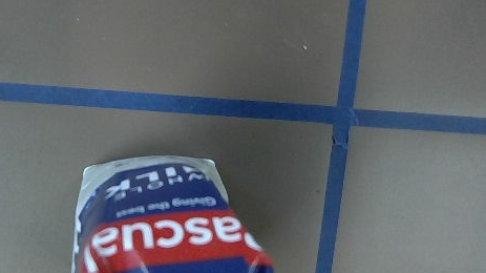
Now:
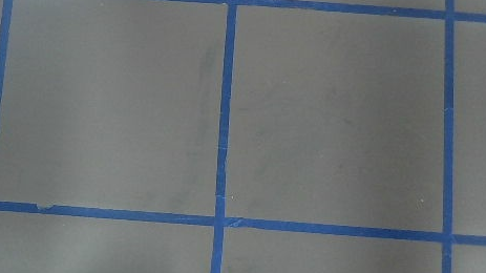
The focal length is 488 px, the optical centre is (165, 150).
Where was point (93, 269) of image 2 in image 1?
out of view
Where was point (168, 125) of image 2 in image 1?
out of view
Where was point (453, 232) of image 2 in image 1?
[356, 106]
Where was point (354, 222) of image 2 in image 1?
[178, 87]
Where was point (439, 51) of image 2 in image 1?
out of view
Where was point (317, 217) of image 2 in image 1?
[110, 79]
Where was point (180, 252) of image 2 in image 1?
out of view
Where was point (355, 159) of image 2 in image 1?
out of view
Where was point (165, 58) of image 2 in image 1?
out of view
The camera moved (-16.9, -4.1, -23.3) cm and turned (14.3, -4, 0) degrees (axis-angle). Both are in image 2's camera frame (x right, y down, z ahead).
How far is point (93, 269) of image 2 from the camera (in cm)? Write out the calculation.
Same point in image 1: out of view, so can't triangulate
Estimated depth ≈ 50.3 cm
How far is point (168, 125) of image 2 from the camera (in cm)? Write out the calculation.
Same point in image 1: out of view, so can't triangulate
Estimated depth ≈ 51.6 cm
